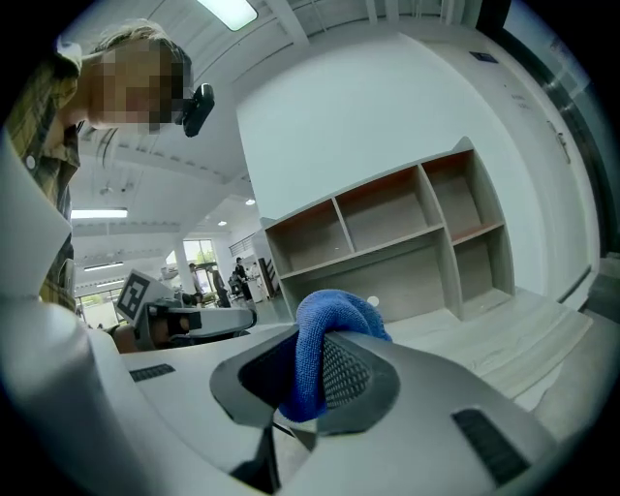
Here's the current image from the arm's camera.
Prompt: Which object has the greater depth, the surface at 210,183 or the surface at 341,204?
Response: The surface at 210,183, it's more distant.

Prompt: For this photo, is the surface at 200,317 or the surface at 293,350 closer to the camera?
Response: The surface at 293,350, by the look of it.

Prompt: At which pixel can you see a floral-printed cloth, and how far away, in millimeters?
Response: I'd need a view that shows the floral-printed cloth, and this one doesn't.

